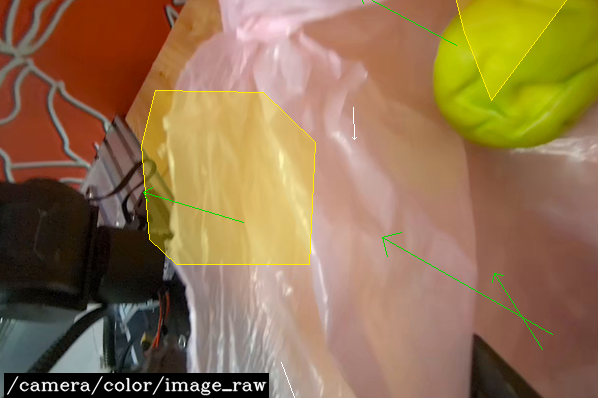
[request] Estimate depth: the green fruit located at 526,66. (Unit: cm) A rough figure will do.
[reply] 12 centimetres
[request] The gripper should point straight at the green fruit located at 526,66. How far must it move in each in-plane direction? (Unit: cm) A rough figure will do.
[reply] 8 centimetres to the right / 6 centimetres up
